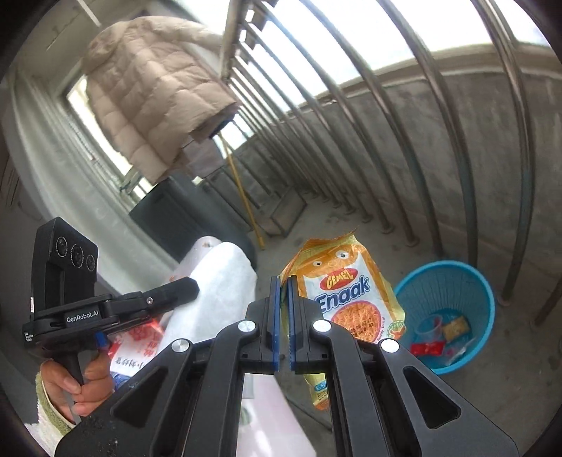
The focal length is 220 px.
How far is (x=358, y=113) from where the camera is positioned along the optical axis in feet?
1.98

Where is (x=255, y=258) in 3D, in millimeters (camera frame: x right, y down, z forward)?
(-210, 187, 1446)

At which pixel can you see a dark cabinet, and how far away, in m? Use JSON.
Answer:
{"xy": [183, 214], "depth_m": 1.109}

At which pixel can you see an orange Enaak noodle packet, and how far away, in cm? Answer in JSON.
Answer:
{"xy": [347, 291], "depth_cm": 13.5}

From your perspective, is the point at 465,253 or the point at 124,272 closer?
the point at 465,253

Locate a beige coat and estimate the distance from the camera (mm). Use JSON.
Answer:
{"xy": [154, 91], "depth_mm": 631}

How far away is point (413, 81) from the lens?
1.159 feet

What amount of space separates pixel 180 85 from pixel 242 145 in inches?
36.69

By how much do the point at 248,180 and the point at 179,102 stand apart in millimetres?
1032

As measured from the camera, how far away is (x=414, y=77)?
13.80 inches

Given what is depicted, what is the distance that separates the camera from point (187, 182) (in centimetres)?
121.3

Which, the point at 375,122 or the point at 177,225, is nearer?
the point at 375,122

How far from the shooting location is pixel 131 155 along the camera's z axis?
756mm

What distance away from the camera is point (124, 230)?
92.9 cm

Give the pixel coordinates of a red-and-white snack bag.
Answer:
(141,344)

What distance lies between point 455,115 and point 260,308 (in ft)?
1.72

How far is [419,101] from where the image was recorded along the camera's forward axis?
1.253 ft

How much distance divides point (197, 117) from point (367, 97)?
636 mm

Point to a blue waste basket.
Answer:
(449, 281)

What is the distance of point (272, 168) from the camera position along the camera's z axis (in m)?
1.68

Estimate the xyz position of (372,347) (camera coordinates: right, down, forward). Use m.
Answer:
(0.033, 0.044, 0.069)

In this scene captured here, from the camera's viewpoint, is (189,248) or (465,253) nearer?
(465,253)
